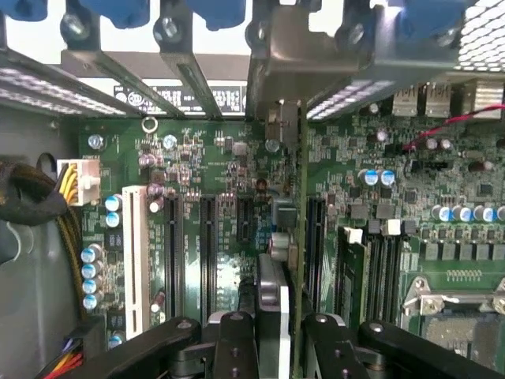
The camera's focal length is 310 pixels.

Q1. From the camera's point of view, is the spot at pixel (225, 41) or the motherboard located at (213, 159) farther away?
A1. The motherboard located at (213, 159)

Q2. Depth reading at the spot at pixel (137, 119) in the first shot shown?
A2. 174 millimetres

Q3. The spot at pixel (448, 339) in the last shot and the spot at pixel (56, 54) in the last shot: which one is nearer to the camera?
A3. The spot at pixel (56, 54) in the last shot

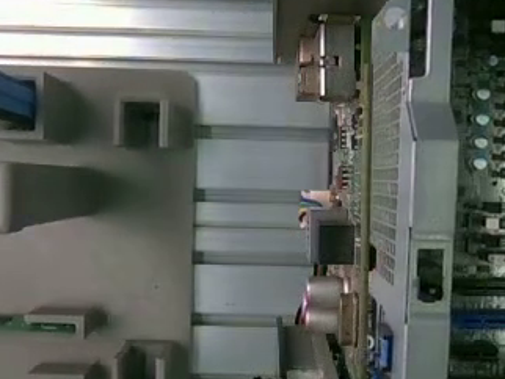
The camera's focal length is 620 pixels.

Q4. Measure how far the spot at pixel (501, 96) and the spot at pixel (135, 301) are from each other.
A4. 258 millimetres

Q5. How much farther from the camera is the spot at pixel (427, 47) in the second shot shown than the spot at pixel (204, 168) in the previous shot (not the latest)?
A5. 58 millimetres

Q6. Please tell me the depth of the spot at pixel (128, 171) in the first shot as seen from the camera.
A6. 176 millimetres

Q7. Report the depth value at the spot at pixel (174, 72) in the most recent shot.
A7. 389 millimetres

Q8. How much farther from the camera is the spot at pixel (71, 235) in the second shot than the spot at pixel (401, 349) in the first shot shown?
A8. 303 millimetres

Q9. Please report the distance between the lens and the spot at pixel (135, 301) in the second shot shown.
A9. 391 millimetres

